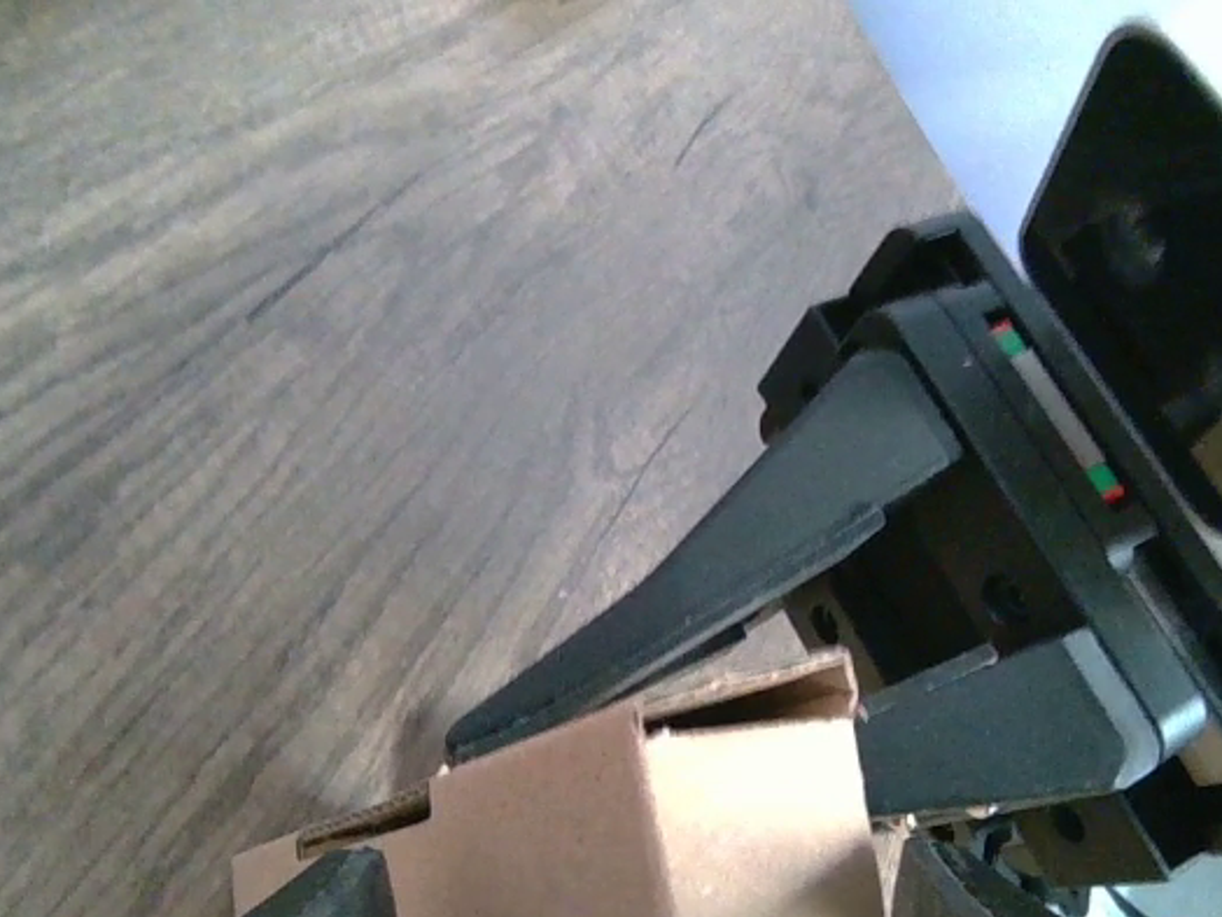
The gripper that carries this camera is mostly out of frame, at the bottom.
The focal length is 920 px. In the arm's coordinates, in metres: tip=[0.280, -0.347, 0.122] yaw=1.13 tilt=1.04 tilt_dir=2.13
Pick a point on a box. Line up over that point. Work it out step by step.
Box: at (642, 892)
Where the gripper would land: (644, 901)
Error right in the image ≈ -0.009 m
Error up in the image ≈ 0.000 m
Image right, in the arm's axes = (cos(yaw), sin(yaw)) = (cos(1.13), sin(1.13)) = (0.427, 0.904)
Image up, in the arm's axes = (-sin(yaw), cos(yaw)) = (-0.904, 0.427)
Move = error right × image right + error up × image up = -0.009 × (0.427, 0.904) + 0.000 × (-0.904, 0.427) = (-0.004, -0.008) m
Goal = tip + move = (0.280, -0.347) + (-0.004, -0.008) = (0.276, -0.355) m
Distance to move = √((-0.004)² + (-0.008)²) = 0.009 m
Lined up before moving (within 0.02 m)? 0.009 < 0.02, so yes
